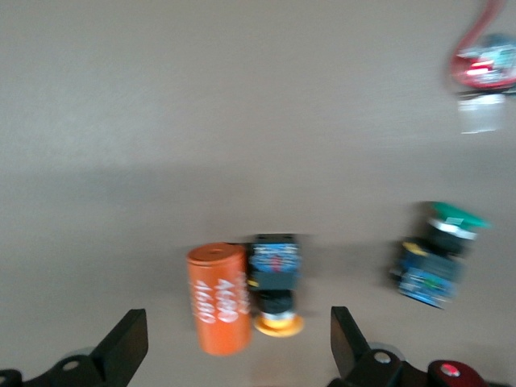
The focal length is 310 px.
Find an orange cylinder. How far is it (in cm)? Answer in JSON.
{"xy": [218, 299], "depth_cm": 24.3}
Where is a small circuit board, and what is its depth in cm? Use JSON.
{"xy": [484, 64], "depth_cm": 22.7}
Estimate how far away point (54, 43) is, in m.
0.252
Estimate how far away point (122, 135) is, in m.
0.262
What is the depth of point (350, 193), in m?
0.260
